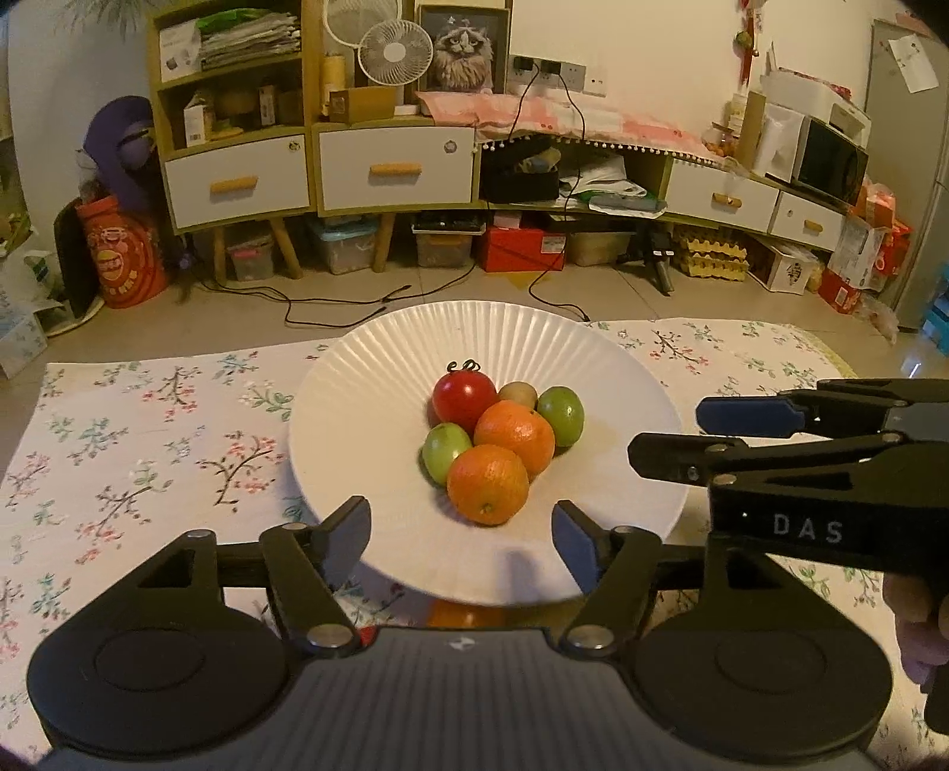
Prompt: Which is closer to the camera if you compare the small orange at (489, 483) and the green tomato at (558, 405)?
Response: It looks like the small orange is nearer.

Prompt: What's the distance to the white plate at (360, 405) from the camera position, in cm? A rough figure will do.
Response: It's about 24 cm away.

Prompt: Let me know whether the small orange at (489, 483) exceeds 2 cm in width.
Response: yes

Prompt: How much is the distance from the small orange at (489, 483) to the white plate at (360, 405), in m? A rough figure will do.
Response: I get 0.09 m.

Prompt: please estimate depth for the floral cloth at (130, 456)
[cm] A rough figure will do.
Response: I'd estimate 23 cm.

